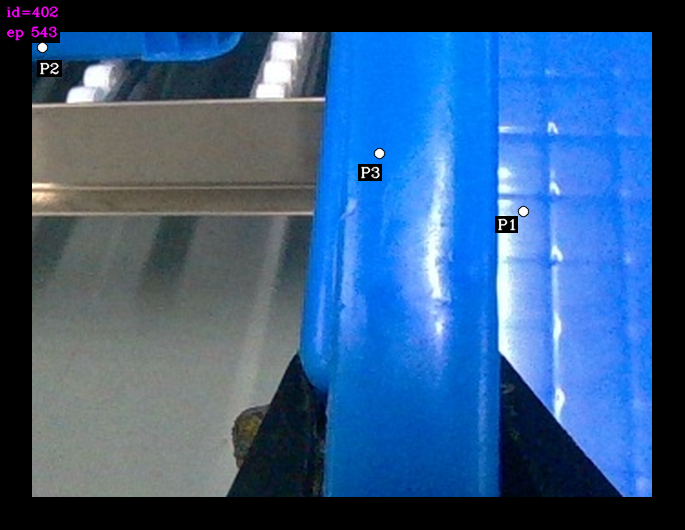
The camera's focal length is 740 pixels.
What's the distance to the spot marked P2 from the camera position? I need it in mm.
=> 584 millimeters.
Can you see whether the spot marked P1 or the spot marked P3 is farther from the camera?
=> The spot marked P1.
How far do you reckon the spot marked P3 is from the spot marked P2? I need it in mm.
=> 588 millimeters.
